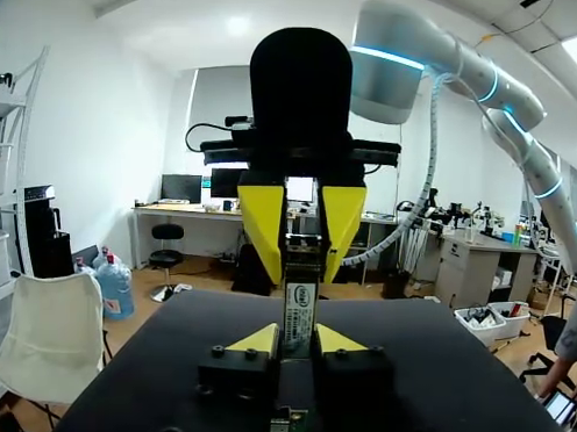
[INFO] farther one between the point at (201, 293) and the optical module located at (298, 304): The point at (201, 293)
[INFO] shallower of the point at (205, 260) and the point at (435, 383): The point at (435, 383)
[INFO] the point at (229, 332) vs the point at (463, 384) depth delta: 17cm
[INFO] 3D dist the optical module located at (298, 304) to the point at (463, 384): 38cm
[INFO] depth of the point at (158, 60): 234cm
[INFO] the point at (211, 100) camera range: 287cm
